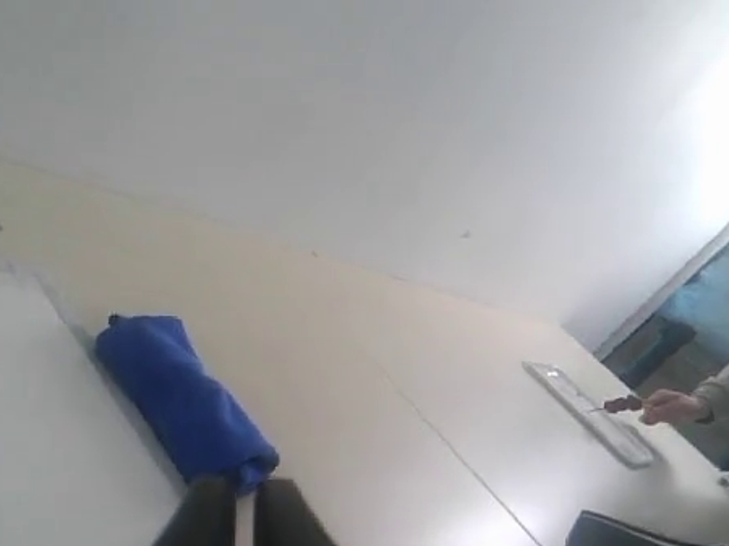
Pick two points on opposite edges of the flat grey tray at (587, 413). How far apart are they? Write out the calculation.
Real size ≈ 21.8 cm
Edge pixels: (542, 363), (649, 465)
Apparent size = √((649 - 542)² + (465 - 363)²) = 148 px
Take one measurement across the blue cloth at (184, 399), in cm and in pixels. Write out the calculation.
Real size ≈ 5.4 cm
Edge pixels: (150, 425), (214, 379)
Apparent size = √((214 - 150)² + (425 - 379)²) = 79 px
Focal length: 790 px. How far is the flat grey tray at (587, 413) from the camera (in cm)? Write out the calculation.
Depth = focal length × real size / apparent size = 790 × 21.8 / 148 = 116.4 cm
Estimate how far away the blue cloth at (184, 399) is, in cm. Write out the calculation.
Depth = focal length × real size / apparent size = 790 × 5.4 / 79 = 54.0 cm
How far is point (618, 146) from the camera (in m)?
1.25
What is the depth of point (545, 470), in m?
0.92
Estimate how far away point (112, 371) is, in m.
0.56
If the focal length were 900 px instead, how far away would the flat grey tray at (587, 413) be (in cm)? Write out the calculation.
Depth = focal length × real size / apparent size = 900 × 21.8 / 148 = 132.6 cm
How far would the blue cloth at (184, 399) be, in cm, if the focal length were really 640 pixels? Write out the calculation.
Depth = focal length × real size / apparent size = 640 × 5.4 / 79 = 43.7 cm
